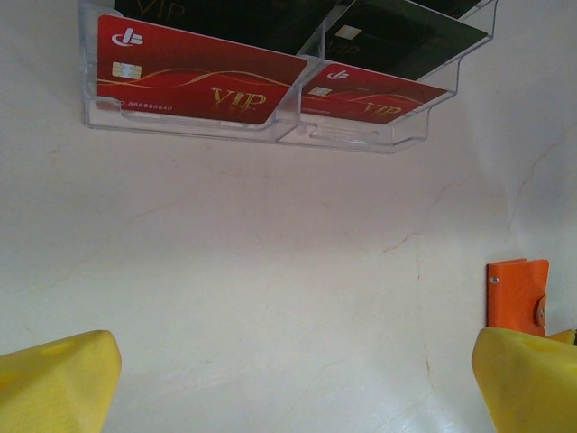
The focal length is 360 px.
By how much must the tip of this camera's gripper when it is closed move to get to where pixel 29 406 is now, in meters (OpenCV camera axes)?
(-0.050, 0.000, -0.029)

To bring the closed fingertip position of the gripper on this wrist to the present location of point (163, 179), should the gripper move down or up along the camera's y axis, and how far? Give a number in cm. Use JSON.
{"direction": "up", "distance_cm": 5.4}

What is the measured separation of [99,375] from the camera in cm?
8.7

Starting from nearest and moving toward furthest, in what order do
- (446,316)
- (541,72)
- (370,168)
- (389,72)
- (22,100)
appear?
(22,100), (389,72), (370,168), (446,316), (541,72)

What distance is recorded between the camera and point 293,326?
0.222 metres

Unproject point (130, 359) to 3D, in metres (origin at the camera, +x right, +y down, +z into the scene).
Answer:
(-0.080, 0.072, 0.176)

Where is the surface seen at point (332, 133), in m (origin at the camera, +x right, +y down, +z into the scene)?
(0.028, -0.053, 0.231)

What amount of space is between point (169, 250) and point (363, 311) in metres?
0.141

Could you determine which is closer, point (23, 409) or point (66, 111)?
point (23, 409)

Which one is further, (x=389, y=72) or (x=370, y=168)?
(x=370, y=168)

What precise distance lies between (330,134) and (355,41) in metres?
0.061

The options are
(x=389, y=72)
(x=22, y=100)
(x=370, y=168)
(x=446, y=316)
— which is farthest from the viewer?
(x=446, y=316)

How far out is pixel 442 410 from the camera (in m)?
0.297

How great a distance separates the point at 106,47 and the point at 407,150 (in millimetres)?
208

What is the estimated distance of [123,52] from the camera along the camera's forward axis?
0.446 ft

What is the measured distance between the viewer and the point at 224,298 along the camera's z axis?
200mm

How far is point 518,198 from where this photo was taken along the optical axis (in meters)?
0.344

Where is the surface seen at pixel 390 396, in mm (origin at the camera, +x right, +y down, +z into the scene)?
(77, 137, 266)

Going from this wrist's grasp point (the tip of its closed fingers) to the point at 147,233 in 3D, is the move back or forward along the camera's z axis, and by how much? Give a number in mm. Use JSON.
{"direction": "forward", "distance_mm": 85}

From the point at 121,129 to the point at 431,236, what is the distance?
0.764 feet

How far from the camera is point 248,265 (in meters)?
0.206

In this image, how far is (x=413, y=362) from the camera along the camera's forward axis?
0.277 meters

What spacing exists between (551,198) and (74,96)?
0.436 metres

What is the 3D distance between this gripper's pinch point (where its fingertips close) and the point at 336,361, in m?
0.162

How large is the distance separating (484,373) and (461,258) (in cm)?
23.5

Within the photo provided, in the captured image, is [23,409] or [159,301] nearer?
[23,409]

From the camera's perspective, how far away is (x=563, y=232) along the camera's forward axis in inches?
15.34
